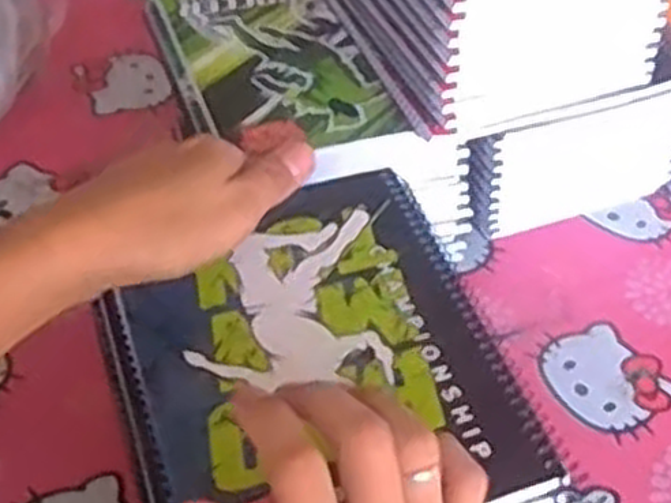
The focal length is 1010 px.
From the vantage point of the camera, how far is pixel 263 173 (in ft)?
1.532

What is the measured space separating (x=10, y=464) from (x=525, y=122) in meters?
0.362

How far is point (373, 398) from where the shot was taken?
14.76 inches

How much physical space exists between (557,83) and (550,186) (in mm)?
98

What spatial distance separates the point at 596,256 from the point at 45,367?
37.1cm

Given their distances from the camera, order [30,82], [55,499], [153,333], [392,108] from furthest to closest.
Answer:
[30,82]
[392,108]
[55,499]
[153,333]

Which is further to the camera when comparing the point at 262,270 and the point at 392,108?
the point at 392,108

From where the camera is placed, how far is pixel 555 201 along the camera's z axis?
2.336ft

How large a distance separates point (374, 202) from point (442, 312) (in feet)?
0.266

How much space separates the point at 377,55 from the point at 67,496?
326 millimetres

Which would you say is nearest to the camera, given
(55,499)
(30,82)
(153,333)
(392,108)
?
(153,333)

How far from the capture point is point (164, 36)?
0.686 meters

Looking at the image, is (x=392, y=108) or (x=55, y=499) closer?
(x=55, y=499)

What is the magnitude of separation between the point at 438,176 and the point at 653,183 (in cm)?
19.5

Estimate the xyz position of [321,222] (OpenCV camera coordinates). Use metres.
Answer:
(-0.005, -0.014, 0.496)

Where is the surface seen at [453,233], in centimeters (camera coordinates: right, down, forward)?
(8.2, -1.2, 67.6)

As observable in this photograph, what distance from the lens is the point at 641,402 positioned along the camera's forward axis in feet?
2.009

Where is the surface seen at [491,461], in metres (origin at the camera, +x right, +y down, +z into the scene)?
(0.063, 0.084, 0.399)

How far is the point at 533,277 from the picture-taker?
68.4cm

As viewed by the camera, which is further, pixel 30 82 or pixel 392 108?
pixel 30 82

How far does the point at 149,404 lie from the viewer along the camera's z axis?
428 mm

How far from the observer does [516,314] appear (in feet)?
2.166

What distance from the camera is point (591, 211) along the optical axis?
0.730m
